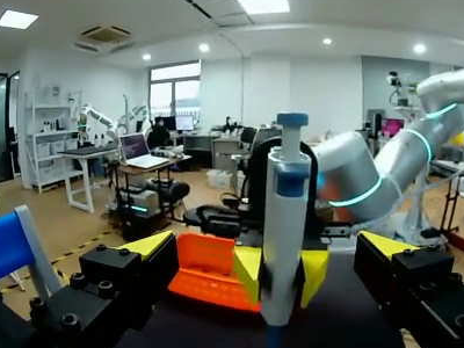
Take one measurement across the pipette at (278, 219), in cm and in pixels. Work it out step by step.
Physical size ≈ 2.4 cm
Edge pixels: (264, 219), (305, 221)
Size in pixels = sqrt((305 - 264)^2 + (221 - 219)^2) = 41 px
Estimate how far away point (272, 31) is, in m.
3.746
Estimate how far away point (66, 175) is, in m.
2.517
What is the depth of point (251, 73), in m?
5.237
